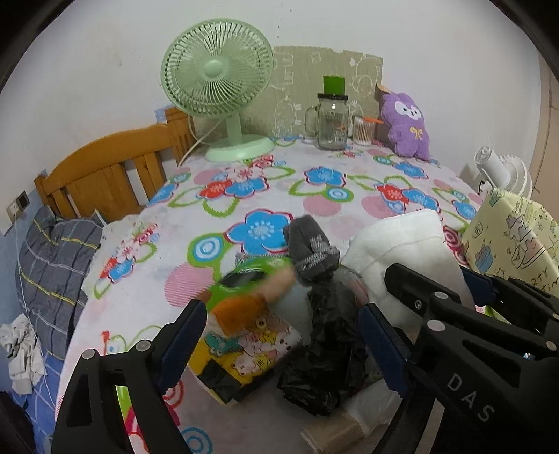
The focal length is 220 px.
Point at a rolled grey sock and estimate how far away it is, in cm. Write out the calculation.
Location: (311, 251)
Endpoints: (289, 257), (329, 243)
Size in pixels = sqrt((329 - 289)^2 + (257 - 243)^2) = 42 px
Physical size ≈ 3.6 cm
Distance = focal length * physical size / size in pixels = 220 * 3.6 / 42 = 18.9 cm
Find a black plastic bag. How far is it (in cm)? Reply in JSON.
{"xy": [328, 349], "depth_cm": 11.9}
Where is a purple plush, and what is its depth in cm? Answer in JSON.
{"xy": [407, 126], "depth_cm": 42.9}
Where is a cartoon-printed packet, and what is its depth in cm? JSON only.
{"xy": [245, 346], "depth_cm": 13.2}
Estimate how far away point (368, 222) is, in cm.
26.2
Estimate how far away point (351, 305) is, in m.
0.14
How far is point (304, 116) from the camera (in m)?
0.54
